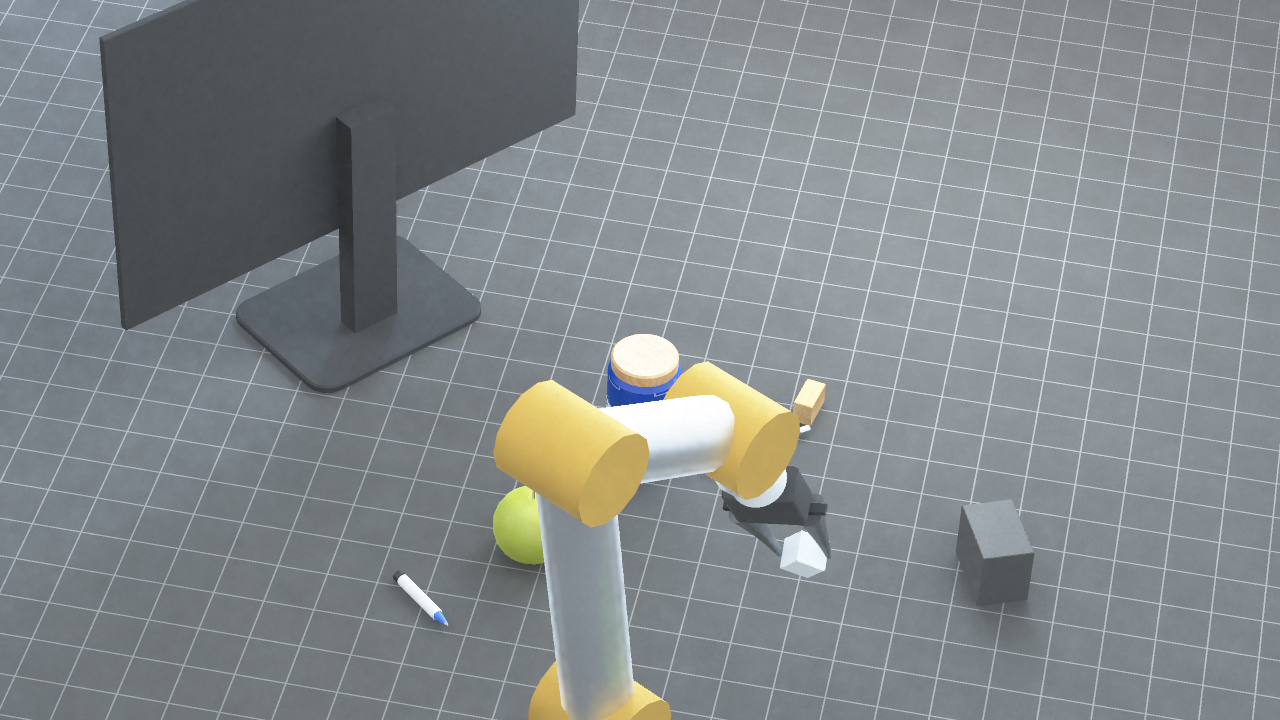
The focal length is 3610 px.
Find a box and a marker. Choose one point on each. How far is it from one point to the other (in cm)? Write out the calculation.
Box: pixel (994, 552), depth ≈ 348.2 cm
Marker: pixel (419, 596), depth ≈ 348.5 cm
Difference across the image ≈ 55.6 cm
Depth difference = 348.5 - 348.2 = 0.3 cm
Total distance = sqrt(difference across the image^2 + depth difference^2) = sqrt(55.6^2 + 0.3^2) = 55.6 cm
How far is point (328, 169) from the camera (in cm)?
364.3
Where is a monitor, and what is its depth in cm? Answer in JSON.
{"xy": [315, 156], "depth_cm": 361.9}
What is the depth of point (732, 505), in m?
3.252
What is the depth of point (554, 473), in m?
2.911
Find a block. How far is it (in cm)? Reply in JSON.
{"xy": [809, 401], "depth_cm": 369.3}
